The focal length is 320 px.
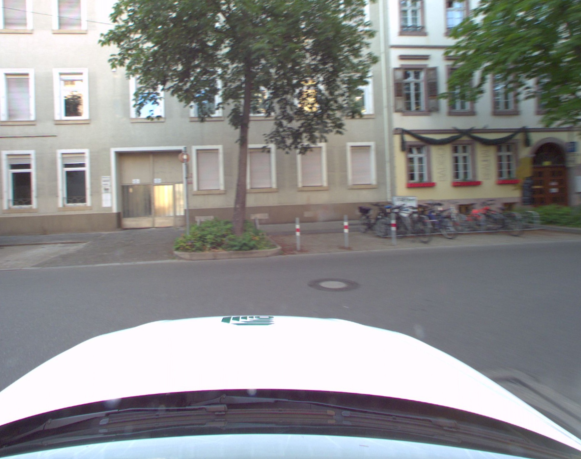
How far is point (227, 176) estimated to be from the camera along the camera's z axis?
583 inches

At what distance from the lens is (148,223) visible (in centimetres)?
1471

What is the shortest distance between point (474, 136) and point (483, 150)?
101 cm

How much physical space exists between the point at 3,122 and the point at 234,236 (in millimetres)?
12698

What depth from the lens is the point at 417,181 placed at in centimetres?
1706

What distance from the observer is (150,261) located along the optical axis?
8258mm

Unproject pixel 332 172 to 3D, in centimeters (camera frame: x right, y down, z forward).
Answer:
(196, -282, 1600)

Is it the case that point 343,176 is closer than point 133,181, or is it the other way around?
point 133,181

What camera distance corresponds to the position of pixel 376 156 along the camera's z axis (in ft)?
53.5

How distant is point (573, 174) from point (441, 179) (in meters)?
7.47

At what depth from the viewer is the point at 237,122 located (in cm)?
880

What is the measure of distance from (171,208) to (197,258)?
753 centimetres

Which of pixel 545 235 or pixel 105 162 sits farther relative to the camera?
pixel 105 162

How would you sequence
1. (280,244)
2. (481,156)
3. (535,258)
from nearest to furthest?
(535,258)
(280,244)
(481,156)

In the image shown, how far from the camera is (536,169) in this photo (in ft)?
61.8

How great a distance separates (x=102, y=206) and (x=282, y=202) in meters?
8.39

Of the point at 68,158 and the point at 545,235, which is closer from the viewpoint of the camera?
the point at 545,235

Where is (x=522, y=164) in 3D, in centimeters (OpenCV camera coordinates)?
(1173, -344, 1821)

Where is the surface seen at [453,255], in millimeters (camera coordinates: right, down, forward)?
(3766, 564, 8389)

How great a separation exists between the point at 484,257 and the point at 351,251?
295 centimetres

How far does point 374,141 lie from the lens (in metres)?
16.3

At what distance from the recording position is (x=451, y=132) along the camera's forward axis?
1719 centimetres

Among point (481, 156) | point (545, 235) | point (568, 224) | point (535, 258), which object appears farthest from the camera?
point (481, 156)
